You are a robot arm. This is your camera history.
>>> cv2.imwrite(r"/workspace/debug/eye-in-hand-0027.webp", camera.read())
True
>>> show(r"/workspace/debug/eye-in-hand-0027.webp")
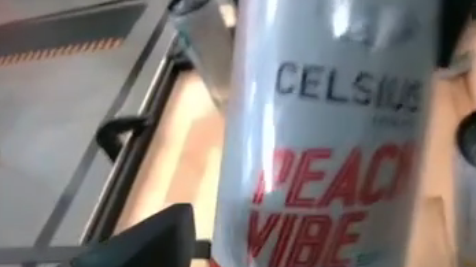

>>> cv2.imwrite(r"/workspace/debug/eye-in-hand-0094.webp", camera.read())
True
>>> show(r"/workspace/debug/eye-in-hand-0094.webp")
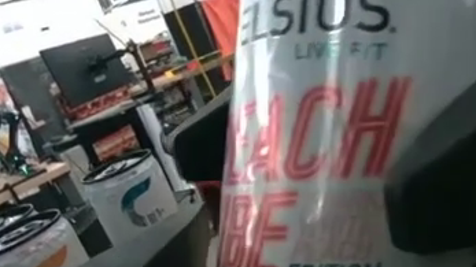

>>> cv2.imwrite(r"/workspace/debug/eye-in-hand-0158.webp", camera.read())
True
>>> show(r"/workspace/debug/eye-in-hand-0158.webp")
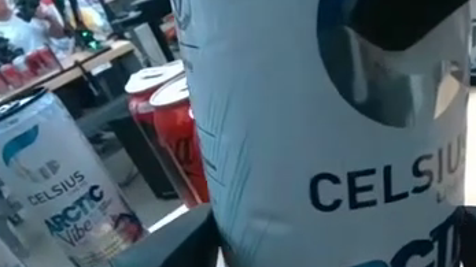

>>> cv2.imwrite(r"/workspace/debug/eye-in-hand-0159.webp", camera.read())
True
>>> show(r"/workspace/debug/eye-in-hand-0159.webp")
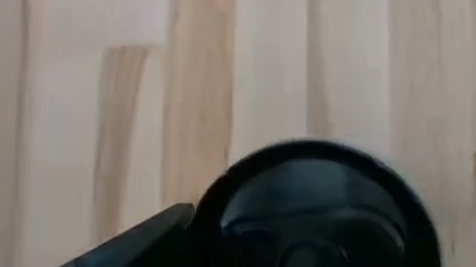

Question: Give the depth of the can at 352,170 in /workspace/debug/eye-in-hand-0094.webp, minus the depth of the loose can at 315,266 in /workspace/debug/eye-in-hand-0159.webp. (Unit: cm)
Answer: -2 centimeters

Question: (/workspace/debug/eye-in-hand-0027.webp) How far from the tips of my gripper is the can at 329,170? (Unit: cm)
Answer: 2 centimeters

